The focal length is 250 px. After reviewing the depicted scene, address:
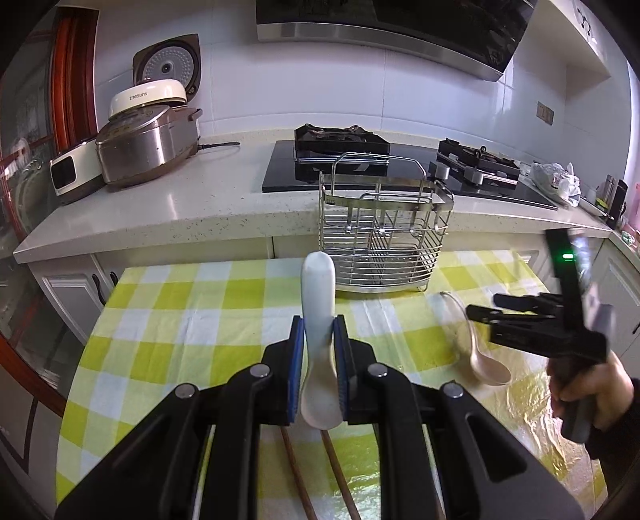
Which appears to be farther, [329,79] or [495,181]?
[329,79]

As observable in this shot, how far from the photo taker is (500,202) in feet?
1.35

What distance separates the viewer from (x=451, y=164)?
608 mm

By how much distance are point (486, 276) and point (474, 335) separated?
6.10 inches

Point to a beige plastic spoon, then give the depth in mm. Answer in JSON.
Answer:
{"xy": [480, 356], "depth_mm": 242}

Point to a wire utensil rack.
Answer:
[384,236]

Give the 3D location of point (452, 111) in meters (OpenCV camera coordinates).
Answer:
(0.540, -0.613, 0.754)

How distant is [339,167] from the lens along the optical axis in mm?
476

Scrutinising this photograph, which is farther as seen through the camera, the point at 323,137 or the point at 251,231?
the point at 323,137

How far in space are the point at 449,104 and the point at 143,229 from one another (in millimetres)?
1070

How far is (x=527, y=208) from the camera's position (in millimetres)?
413

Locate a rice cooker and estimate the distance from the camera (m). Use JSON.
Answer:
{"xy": [148, 148], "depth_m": 0.421}

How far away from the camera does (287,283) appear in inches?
13.84

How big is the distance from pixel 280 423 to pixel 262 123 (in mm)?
891

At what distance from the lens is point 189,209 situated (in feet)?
1.10

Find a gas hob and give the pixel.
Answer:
(340,160)

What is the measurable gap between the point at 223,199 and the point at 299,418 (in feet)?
1.06

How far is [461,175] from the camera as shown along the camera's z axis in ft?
1.65

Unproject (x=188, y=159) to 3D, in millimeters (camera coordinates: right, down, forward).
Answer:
(-387, -308, 615)

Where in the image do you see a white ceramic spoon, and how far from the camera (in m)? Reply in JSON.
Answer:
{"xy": [319, 320], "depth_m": 0.120}

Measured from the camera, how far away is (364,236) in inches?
11.02

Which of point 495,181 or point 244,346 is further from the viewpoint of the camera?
point 495,181
